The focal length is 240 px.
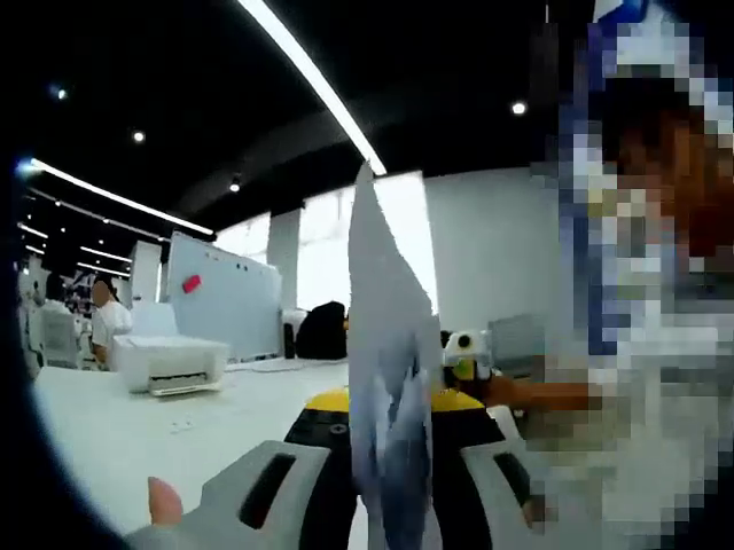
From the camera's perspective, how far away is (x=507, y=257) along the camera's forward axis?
219.3 cm

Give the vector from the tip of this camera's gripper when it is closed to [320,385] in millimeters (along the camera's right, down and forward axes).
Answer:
(-232, 325, 629)

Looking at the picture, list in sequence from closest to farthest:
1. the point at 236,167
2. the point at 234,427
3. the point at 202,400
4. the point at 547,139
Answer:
the point at 234,427, the point at 202,400, the point at 547,139, the point at 236,167

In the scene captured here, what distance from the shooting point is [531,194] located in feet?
7.201

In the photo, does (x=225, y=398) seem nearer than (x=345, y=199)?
Yes

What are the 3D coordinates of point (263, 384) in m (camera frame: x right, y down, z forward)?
(-0.445, 0.382, 0.715)

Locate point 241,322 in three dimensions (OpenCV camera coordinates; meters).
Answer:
(-0.851, 0.265, 1.198)

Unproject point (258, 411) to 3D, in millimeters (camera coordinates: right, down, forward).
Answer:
(-316, 329, 459)

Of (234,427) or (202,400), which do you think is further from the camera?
(202,400)

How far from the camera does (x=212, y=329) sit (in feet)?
3.203

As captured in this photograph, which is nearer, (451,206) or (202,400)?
(202,400)

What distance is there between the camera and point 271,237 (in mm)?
3384

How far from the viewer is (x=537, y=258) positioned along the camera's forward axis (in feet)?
6.830

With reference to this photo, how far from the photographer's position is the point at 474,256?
2315 millimetres

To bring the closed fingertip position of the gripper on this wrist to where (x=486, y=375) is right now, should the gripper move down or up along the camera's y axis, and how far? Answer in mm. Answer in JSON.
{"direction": "down", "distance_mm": 103}

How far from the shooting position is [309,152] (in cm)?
249.0

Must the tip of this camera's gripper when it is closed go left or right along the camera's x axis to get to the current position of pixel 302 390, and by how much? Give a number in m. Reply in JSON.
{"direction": "left", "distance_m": 0.277}

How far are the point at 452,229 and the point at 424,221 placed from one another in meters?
0.321

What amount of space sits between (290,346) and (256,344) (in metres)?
0.223

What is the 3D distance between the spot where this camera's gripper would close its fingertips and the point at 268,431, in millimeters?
426

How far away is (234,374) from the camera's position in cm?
80.4

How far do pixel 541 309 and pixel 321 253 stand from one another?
102.51 inches

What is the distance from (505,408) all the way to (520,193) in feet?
8.121

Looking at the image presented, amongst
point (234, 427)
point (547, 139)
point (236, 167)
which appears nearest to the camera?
point (234, 427)

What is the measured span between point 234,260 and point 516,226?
246.5 cm

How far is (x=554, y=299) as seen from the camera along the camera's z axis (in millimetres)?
1951

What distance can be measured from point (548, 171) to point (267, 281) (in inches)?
118.46
